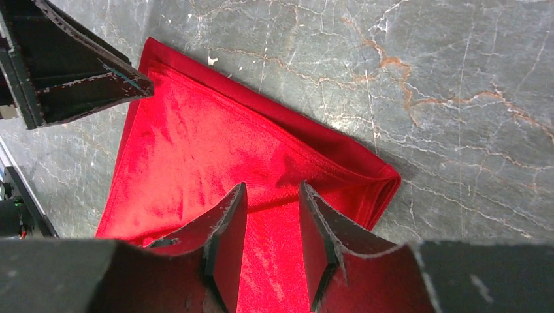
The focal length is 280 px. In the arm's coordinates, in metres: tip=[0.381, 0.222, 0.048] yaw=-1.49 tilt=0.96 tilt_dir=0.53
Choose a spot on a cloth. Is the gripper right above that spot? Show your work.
Cloth: at (210, 138)
Where the gripper would land: (304, 180)
Offset right in the image ≈ -0.079 m
Offset up in the image ≈ 0.028 m
Image right, in the arm's axes = (cos(yaw), sin(yaw)) = (cos(-1.49), sin(-1.49)) = (0.081, -0.997)
Image up, in the arm's axes = (-sin(yaw), cos(yaw)) = (0.997, 0.081)
Move = offset right * image right + offset up * image up = -0.079 * (0.081, -0.997) + 0.028 * (0.997, 0.081) = (0.022, 0.081) m
New position = tip + move = (0.381, 0.222) + (0.022, 0.081) = (0.403, 0.303) m
Distance to move = sqrt(0.022^2 + 0.081^2) = 0.084 m
Lined up (within 0.02 m)? 0.084 >= 0.02, so no
